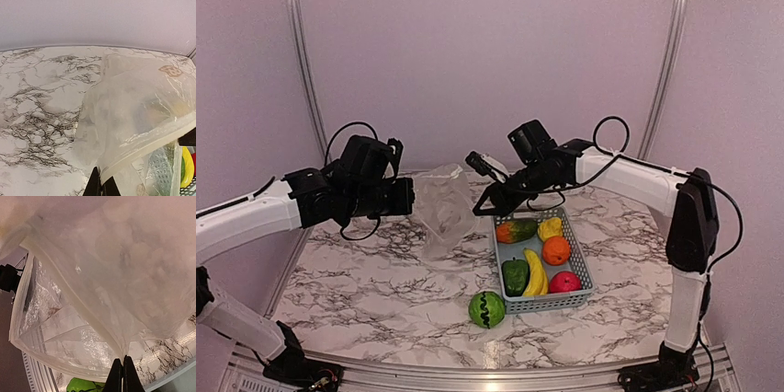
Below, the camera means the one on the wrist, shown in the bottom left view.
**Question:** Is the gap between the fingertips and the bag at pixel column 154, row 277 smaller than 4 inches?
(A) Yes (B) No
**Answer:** (B) No

